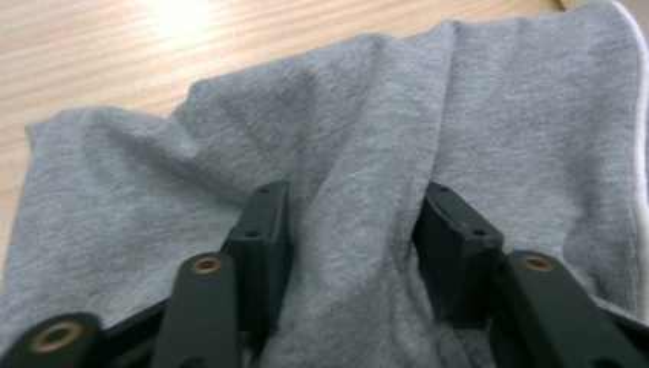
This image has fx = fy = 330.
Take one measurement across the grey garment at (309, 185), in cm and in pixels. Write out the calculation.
Physical size: about 15.4 cm
Endpoints: (25, 185), (632, 185)
Apparent size = 632 - 25 = 607 px
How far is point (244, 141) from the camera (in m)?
0.09
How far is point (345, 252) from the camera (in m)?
0.07
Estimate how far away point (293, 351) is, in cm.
6.6
